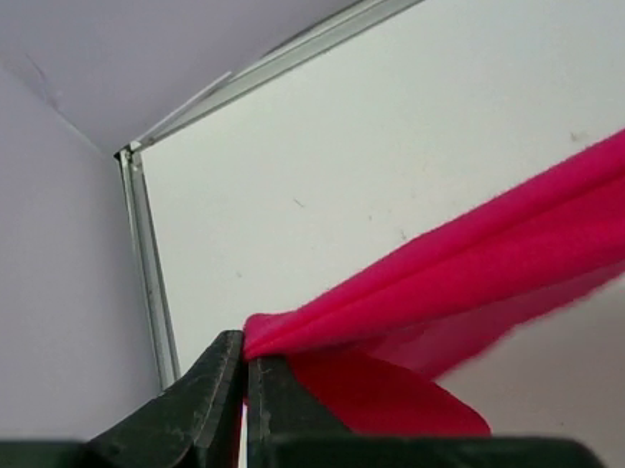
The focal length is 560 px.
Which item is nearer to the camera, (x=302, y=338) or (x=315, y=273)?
(x=302, y=338)

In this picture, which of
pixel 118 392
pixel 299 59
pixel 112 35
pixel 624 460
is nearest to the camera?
pixel 624 460

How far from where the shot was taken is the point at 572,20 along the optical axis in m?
0.62

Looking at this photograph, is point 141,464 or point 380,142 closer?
point 141,464

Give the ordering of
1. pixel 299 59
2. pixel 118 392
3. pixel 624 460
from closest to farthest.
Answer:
pixel 624 460 → pixel 118 392 → pixel 299 59

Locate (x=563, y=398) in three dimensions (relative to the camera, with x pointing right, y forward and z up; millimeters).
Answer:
(214, 485, -141)

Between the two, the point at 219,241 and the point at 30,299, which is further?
the point at 219,241

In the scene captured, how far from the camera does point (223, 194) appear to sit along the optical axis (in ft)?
2.30

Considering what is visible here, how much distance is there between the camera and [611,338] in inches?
19.36

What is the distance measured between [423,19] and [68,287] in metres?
0.52

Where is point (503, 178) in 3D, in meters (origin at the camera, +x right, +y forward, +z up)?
(0.189, 0.580, 0.054)

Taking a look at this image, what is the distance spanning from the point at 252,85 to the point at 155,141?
158 mm

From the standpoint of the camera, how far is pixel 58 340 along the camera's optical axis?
1.808 feet

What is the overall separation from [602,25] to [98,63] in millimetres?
567

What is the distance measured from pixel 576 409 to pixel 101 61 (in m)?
0.64

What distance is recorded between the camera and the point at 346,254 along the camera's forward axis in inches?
23.99

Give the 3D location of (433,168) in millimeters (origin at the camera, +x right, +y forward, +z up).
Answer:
(127, 614, 68)

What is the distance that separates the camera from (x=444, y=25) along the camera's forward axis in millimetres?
678

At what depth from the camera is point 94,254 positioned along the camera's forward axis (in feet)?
2.25

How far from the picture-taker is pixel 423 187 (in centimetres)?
60.9

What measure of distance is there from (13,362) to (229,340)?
0.44 metres

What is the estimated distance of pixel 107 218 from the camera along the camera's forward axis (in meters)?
0.75

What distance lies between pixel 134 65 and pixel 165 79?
0.05 meters
